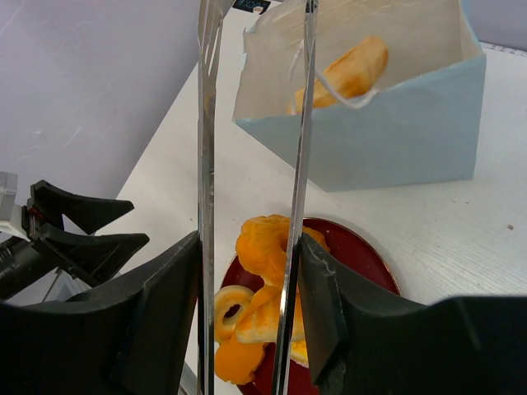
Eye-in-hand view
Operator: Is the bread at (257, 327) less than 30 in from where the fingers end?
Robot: yes
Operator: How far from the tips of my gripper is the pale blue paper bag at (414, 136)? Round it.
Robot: That's about 24 cm.
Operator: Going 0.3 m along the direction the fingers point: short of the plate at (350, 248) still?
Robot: no
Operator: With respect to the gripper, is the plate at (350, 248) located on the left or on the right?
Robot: That's right.
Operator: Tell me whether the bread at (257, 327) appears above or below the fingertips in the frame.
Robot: In the frame, the bread at (257, 327) is below the fingertips.
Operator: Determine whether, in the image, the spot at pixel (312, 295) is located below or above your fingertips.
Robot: In the image, the spot at pixel (312, 295) is below the fingertips.
